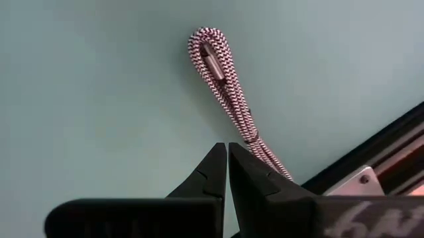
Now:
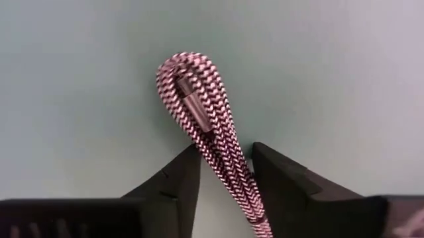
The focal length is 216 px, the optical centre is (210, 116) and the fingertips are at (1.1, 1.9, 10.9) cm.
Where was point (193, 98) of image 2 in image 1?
[212, 56]
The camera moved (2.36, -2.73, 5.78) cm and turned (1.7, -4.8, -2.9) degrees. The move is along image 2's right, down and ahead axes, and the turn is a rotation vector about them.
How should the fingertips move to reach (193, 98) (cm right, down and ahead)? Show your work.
Match in image 1: (212, 56)
Lens distortion: small
Corrected for the turn = (212, 56) rotated by (-1.7, 4.8, 2.9) degrees = (233, 63)
Disparity in x = 233 - 193 = 40 px
Pixels from centre = 233 - 210 = 23 px
Depth = (focal length × move right - pixels from centre × move ahead) / disparity = (216 × 2.36 - 23 × 5.78) / 40 = (509.76 - 132.94) / 40 = 376.82 / 40 = 9.4 cm
Right of the camera = (x - centre x) × depth / focal length = (193 - 210) × 9.4 / 216 = -0.7 cm
Down from the camera = (y - centre y) × depth / focal length = (98 - 116) × 9.4 / 216 = -0.8 cm
From the fingertips = (right, down, depth) - fingertips = (-0.7, -0.8, 9.4) - (1.1, 1.9, 10.9) = (-1.8, -2.7, -1.5) cm
Is that point where the fingertips would close? no
